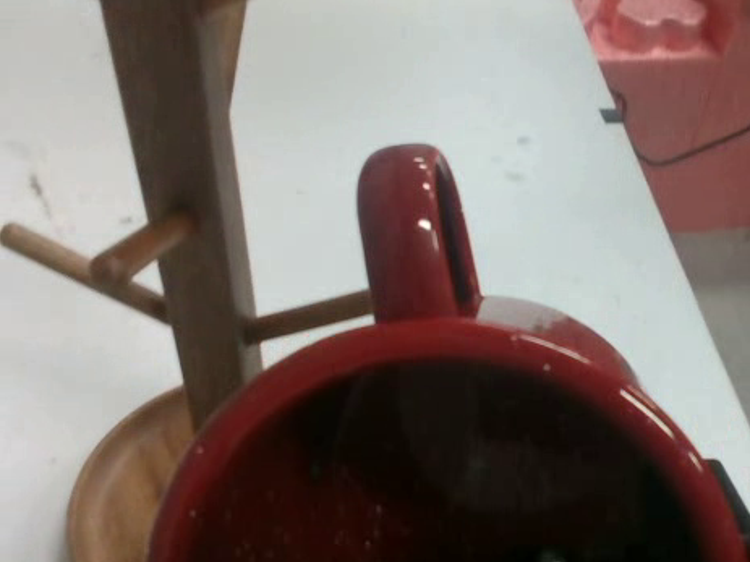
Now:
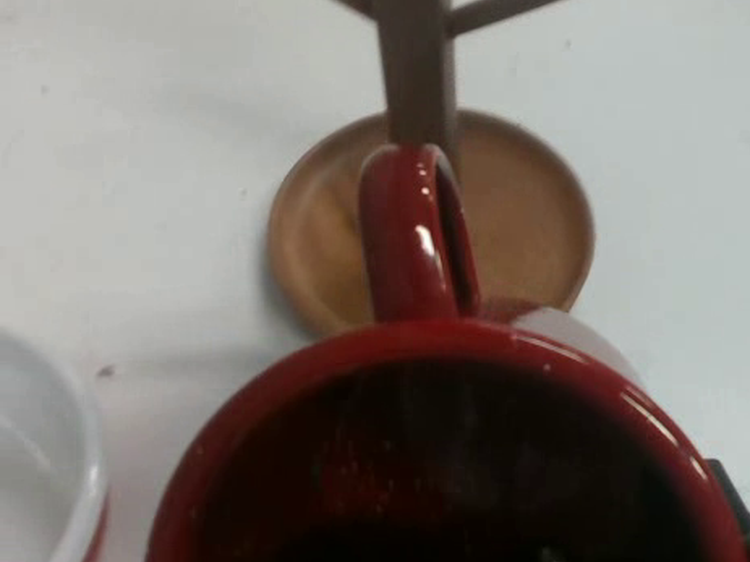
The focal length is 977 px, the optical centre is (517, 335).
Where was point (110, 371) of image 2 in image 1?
out of view
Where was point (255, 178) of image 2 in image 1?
[66, 442]
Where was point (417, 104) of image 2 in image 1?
[218, 400]
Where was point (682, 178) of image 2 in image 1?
hidden
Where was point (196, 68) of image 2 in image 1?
[19, 323]
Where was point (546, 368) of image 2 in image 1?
moved
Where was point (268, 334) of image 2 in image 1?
out of view
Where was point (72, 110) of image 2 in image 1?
out of view
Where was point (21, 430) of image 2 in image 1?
out of view
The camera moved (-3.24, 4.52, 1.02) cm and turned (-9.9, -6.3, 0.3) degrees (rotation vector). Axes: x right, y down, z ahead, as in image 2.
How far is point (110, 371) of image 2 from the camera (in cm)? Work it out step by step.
Match in image 1: out of view, so can't triangulate
Depth by eye ≈ 42.2 cm
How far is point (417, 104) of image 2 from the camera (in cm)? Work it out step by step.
Match in image 1: (218, 400)
Lens distortion: small
With the camera's turn undone = (218, 400) rotated by (9.9, 6.3, -0.3) degrees = (331, 232)
Shift in y = 232 - 104 = 128 px
Pixels from centre = 232 - 335 = -103 px
Depth = (focal length × move down - pixels from centre × move ahead) / shift = (977 × 4.52 - (-103) × 1.02) / 128 = (4416.04 - (-105.06)) / 128 = 4521.1 / 128 = 35.3 cm
